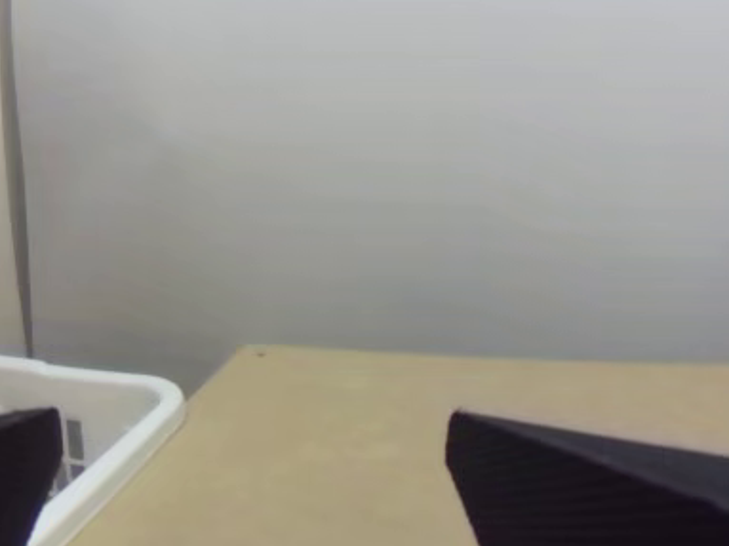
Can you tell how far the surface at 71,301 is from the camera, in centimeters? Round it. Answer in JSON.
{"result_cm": 79}
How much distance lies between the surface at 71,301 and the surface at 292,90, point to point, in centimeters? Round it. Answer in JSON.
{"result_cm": 40}
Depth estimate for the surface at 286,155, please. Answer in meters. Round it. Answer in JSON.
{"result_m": 0.69}
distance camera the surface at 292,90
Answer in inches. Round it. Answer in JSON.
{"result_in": 26}
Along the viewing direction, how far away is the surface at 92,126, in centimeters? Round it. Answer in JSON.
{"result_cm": 72}
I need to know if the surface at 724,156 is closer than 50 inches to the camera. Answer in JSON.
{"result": true}
